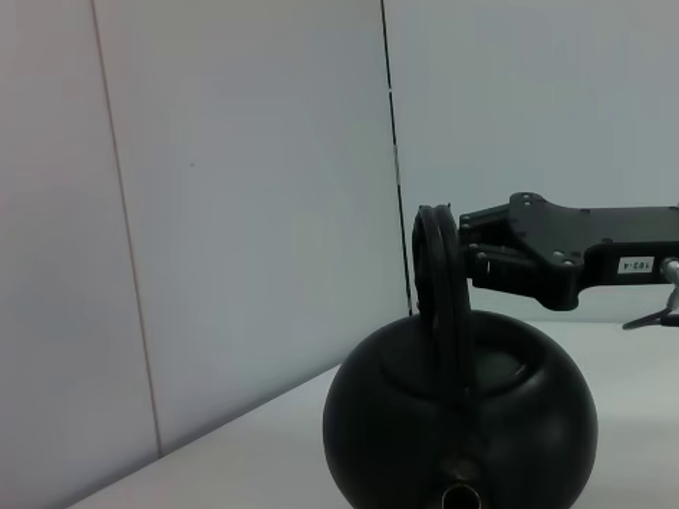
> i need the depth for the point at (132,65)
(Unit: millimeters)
approx. 655 millimeters
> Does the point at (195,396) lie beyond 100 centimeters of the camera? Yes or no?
no
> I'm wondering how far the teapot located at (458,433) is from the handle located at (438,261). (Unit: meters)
approx. 0.072 meters
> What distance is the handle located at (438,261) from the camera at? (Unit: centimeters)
approx. 36.5 centimeters
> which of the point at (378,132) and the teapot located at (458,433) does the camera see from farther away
the point at (378,132)
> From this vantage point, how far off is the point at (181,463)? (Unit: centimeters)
approx. 63.7 centimeters
